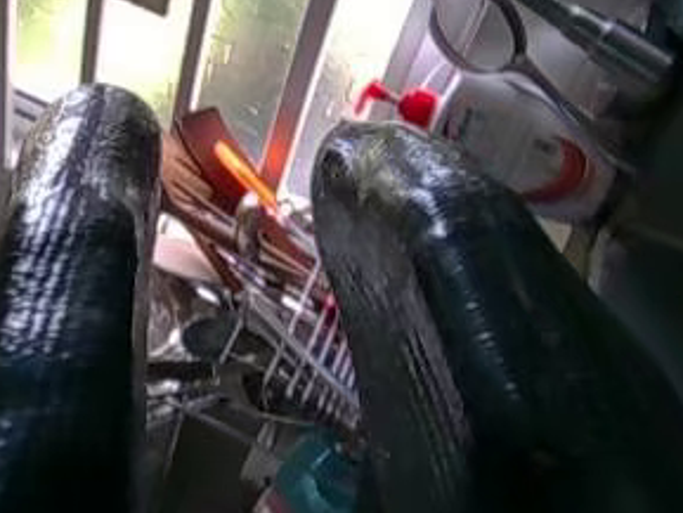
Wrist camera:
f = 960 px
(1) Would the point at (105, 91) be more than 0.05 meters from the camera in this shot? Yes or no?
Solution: yes
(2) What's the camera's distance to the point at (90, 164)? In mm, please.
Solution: 77
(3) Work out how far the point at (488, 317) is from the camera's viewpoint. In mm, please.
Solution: 66
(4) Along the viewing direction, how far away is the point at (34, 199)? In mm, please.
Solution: 72
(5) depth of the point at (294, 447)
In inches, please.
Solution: 31.3
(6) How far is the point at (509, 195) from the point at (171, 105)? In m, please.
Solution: 0.941
